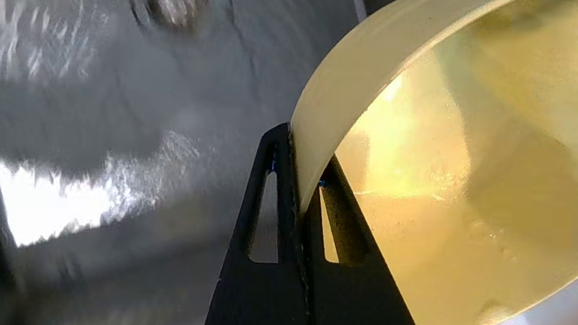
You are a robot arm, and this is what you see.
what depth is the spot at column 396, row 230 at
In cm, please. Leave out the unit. 18.4
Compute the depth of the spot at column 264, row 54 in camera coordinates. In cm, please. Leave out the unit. 47.2
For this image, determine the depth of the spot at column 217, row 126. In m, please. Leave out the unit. 0.451
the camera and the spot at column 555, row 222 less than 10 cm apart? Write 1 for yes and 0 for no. 0
